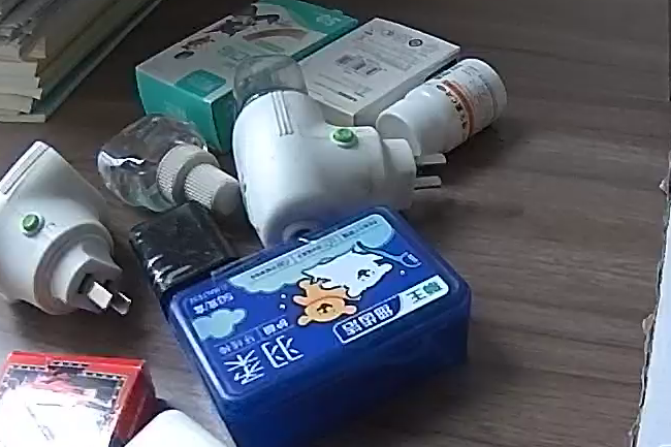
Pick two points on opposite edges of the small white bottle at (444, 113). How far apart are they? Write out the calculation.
Actual size ~ 3.2 cm
Edges: (422, 83), (465, 141)
Apparent size = sqrt((465 - 422)**2 + (141 - 83)**2) = 72 px
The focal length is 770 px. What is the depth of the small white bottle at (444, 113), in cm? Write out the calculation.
Depth = focal length * actual size / apparent size = 770 * 3.2 / 72 = 34.2 cm
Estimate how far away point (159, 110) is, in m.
0.380
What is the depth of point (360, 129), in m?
0.300
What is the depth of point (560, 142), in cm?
36.0
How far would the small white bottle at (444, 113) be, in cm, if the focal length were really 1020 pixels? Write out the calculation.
Depth = focal length * actual size / apparent size = 1020 * 3.2 / 72 = 45.3 cm
